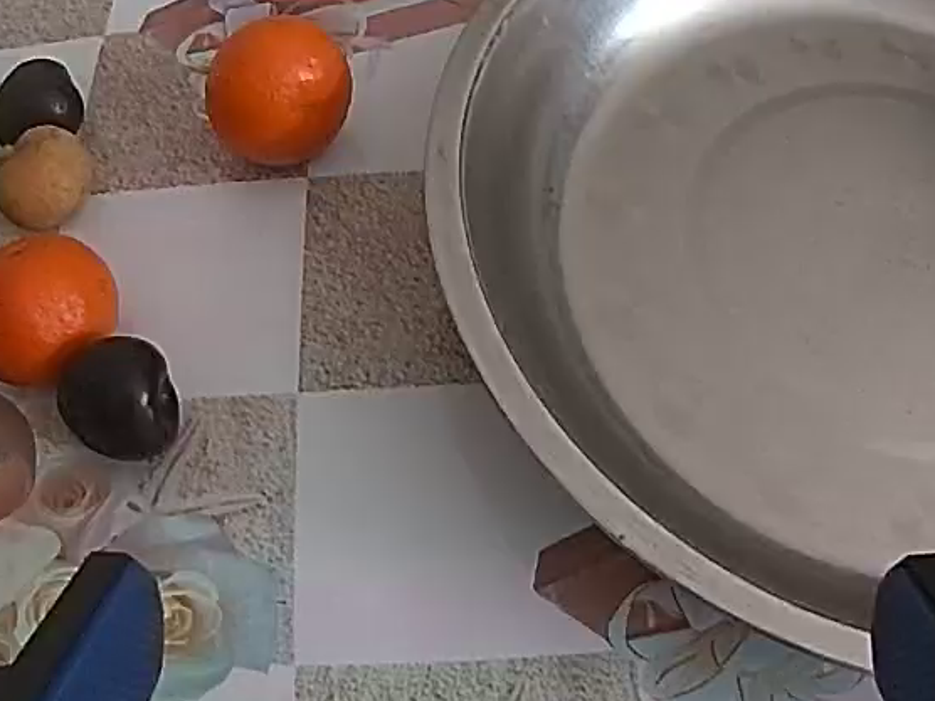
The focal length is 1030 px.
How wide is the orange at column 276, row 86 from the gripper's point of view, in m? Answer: 0.035 meters.
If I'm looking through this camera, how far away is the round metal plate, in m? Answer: 0.245 meters.
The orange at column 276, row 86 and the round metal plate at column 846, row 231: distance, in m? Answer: 0.142 meters.
